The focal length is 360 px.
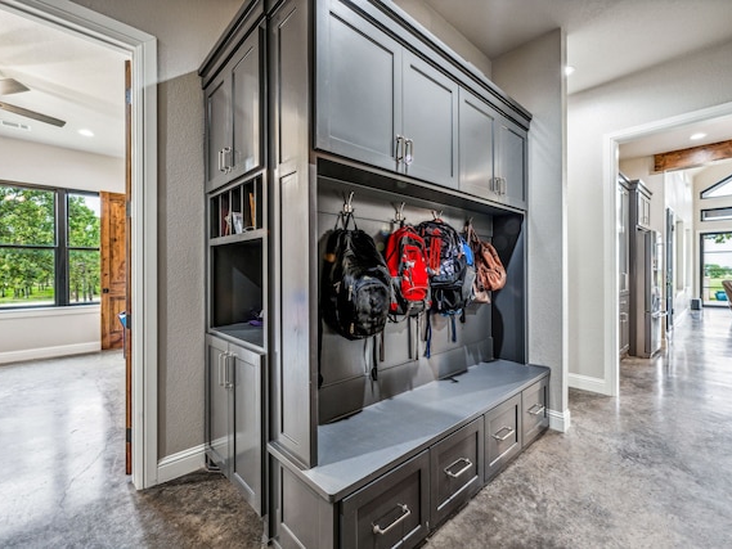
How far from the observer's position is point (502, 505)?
183cm

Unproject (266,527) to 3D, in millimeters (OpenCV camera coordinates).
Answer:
(-440, 1129, 1597)

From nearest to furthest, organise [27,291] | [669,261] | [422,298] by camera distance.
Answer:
[422,298] → [27,291] → [669,261]

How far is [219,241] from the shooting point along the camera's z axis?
2055mm

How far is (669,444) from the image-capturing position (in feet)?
8.00

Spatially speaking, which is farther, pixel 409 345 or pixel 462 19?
pixel 462 19

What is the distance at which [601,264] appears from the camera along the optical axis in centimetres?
349

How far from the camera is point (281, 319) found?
5.01 ft

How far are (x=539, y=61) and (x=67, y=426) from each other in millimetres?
4714

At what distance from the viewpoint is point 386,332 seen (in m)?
2.17

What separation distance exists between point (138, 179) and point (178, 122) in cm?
42

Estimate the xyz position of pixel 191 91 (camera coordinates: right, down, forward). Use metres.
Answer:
(-1.05, -1.10, 2.17)

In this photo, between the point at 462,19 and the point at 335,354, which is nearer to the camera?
the point at 335,354

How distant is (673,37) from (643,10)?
21.2 inches

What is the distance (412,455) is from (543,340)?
173 centimetres

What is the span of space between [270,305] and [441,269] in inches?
44.9

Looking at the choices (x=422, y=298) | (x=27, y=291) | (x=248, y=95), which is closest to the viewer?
(x=248, y=95)

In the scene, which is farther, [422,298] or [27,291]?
[27,291]

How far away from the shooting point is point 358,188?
1.99 meters

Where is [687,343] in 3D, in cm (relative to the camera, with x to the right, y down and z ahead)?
(519, 112, 563)

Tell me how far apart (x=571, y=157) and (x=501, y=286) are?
2.03 m

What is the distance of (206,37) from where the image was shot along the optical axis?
7.20 ft

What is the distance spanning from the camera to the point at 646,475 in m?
2.08
